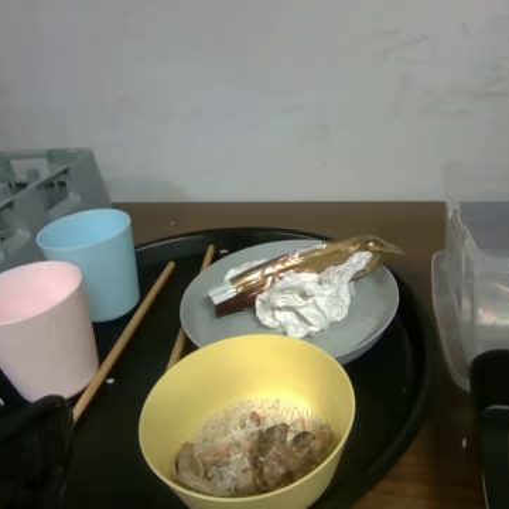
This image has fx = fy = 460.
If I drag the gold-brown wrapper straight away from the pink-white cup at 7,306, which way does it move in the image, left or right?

Right.

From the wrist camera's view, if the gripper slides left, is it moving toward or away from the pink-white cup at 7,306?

Toward.

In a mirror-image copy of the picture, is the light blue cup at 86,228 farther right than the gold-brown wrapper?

Yes.

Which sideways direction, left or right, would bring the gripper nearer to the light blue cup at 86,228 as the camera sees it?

Left.

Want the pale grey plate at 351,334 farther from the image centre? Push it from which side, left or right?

Left.

